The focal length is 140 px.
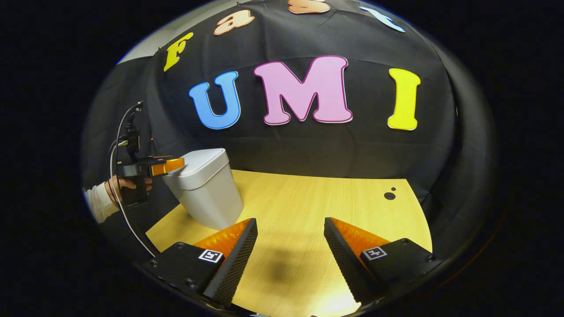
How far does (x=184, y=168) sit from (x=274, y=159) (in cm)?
44.6

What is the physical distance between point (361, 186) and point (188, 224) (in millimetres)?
838

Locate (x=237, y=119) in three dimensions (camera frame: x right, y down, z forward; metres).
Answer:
(-0.213, -0.227, 0.611)

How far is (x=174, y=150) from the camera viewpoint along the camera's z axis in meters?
0.724

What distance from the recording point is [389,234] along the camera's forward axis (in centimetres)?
31.5

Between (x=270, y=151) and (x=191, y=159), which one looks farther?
(x=270, y=151)

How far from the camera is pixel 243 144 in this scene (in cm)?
70.5

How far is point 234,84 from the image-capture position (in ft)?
1.635

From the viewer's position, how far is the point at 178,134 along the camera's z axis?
70.3cm

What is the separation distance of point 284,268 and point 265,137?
0.590 m

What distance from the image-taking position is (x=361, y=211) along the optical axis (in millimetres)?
452

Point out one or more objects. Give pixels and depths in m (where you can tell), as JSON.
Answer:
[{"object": "cable", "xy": [126, 219]}, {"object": "wooden table", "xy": [317, 207], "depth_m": 0.517}, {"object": "white desktop garbage bin", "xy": [205, 191], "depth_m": 0.353}]

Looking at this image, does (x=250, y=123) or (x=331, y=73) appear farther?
(x=250, y=123)

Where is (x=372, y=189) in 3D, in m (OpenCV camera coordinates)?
(0.416, 0.146, 0.546)

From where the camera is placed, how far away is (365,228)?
0.372m

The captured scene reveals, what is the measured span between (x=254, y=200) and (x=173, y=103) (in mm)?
849

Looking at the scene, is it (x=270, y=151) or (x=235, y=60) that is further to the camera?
(x=270, y=151)

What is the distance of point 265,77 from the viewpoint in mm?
448
